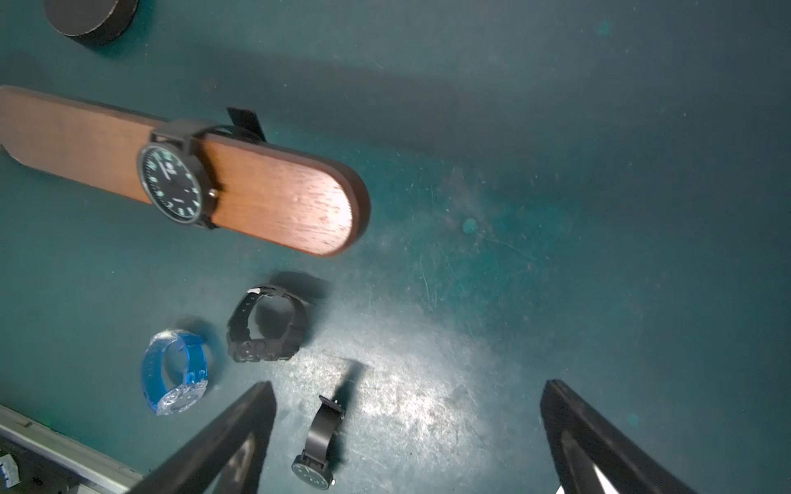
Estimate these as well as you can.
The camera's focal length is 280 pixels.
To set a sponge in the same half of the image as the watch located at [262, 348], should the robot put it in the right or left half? Left
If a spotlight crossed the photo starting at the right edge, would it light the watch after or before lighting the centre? After
